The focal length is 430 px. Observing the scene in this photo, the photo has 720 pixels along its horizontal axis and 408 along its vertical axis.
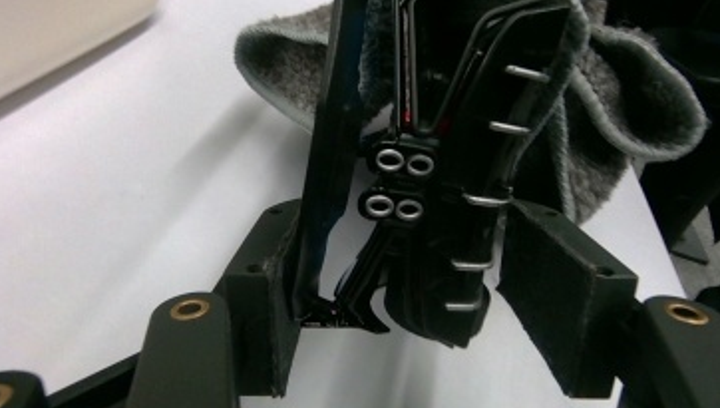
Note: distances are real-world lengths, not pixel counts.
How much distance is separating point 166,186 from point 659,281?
20.5cm

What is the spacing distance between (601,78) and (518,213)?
0.078 m

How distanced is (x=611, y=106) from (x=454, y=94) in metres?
0.092

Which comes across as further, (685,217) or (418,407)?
(685,217)

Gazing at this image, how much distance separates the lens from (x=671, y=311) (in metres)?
0.063

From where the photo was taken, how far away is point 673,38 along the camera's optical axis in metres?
0.321

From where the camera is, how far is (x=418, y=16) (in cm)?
8.5

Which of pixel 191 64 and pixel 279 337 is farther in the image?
pixel 191 64

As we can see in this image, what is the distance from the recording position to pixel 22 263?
0.133 meters

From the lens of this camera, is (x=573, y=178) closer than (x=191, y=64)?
Yes

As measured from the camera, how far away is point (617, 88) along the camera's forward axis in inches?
5.69

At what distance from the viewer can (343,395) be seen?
4.85 inches

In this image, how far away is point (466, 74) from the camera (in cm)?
7.9

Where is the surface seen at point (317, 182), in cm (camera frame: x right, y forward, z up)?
(-0.8, 8.3, 0.4)

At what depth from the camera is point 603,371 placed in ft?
0.242

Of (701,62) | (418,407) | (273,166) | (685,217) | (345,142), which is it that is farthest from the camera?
(685,217)

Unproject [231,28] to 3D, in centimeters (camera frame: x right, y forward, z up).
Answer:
(-7.7, 26.1, 10.6)

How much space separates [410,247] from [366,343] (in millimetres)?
62

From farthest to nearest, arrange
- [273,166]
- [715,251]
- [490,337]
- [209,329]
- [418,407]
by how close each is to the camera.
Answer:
[715,251], [273,166], [490,337], [418,407], [209,329]

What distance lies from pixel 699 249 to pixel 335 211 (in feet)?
4.764

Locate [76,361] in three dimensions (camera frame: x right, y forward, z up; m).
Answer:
(-0.076, 0.117, -0.042)

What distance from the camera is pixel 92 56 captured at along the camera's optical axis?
21.4cm
